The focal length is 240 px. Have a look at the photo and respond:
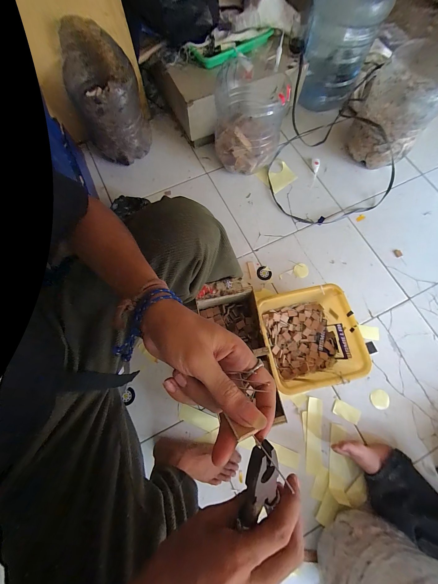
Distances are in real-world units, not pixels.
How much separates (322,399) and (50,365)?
713 mm

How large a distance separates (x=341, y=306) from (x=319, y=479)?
485mm

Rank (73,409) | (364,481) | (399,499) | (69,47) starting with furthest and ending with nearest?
(69,47), (364,481), (399,499), (73,409)

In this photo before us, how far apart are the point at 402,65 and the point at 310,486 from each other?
1.309 meters

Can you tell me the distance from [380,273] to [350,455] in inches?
22.93

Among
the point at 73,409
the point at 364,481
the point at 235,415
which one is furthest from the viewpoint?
the point at 364,481

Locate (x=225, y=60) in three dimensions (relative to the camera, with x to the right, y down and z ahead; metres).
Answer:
(0.021, -0.760, 0.770)

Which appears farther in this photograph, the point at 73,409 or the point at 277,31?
the point at 277,31

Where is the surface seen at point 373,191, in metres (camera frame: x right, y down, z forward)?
(0.602, -0.390, 0.915)

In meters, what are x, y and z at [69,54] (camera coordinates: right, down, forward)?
(-0.468, -0.745, 0.736)

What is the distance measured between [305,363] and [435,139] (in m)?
1.109

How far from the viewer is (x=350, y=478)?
25.70 inches

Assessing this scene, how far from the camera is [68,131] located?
0.906 m

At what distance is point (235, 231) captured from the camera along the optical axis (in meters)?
0.885

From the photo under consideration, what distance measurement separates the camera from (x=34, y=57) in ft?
2.387

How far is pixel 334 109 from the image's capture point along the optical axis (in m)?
1.007

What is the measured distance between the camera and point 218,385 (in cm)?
18.6

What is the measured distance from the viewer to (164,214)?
338 millimetres

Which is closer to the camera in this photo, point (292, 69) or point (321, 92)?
point (292, 69)

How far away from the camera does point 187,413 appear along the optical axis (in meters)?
0.714

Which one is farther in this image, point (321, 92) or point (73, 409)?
point (321, 92)

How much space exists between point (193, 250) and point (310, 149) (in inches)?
37.22

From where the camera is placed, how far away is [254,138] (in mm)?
785
